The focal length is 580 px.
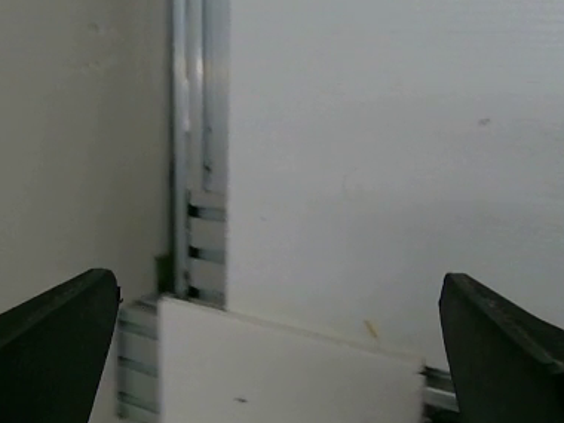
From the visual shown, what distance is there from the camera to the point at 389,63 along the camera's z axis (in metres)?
0.299

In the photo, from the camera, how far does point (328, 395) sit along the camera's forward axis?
1.133ft

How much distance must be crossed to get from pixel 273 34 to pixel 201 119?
0.088m

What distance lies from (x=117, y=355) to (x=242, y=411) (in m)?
0.116

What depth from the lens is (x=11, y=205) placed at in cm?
34.6

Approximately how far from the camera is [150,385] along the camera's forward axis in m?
0.430

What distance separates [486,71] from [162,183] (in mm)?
250

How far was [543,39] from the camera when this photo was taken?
10.19 inches

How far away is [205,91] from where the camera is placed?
0.387 m

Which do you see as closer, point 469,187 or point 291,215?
point 469,187

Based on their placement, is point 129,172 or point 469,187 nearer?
point 469,187

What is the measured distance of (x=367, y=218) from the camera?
0.319 metres

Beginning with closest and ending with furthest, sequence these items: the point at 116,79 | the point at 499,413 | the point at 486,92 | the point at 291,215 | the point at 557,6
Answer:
the point at 499,413 < the point at 557,6 < the point at 486,92 < the point at 291,215 < the point at 116,79

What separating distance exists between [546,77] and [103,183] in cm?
28.3

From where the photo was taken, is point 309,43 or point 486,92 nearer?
point 486,92

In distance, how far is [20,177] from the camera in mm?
348

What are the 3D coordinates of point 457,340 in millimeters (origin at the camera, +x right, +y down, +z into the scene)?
(40, 30, 132)

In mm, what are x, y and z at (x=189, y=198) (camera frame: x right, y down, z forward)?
(-65, -9, 410)

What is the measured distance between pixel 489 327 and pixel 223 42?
0.965 ft

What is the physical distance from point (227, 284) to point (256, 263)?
0.096ft

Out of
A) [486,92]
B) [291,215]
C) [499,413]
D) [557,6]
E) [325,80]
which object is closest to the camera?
[499,413]

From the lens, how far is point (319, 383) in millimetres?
347

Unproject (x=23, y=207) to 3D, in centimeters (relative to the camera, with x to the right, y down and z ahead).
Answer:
(-15.5, -0.3, 35.2)
